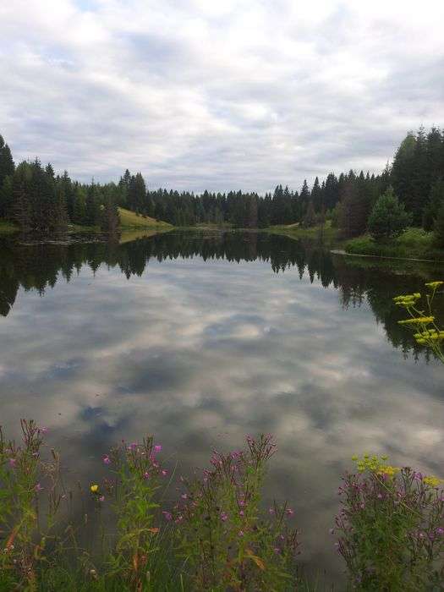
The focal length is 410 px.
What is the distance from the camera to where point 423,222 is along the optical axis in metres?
72.2

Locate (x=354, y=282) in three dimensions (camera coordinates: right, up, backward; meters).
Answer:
(12.26, 1.29, -37.84)

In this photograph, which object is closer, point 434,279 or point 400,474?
point 400,474

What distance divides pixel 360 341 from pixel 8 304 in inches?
745

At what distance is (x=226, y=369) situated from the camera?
14.5 metres

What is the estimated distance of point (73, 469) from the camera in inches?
316

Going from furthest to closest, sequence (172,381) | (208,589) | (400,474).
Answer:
1. (172,381)
2. (400,474)
3. (208,589)

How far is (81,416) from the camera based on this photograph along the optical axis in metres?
10.4

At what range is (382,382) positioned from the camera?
13.8m

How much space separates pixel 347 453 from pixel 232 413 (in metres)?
3.10

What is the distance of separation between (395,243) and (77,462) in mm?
70150

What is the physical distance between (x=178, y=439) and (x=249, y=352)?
7.44 m

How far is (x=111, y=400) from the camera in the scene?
450 inches

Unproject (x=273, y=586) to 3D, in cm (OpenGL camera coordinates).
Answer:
(51, -285, -402)

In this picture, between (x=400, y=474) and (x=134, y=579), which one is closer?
(x=134, y=579)

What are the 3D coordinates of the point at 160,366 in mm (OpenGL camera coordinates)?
(-2168, -2480, -14391)

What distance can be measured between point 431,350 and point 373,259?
49.8 metres

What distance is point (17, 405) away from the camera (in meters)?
10.7

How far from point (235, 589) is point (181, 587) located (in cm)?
67

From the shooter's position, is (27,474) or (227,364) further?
(227,364)

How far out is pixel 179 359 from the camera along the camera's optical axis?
15227mm

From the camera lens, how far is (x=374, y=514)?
476cm

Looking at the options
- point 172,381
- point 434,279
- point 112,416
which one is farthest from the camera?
point 434,279
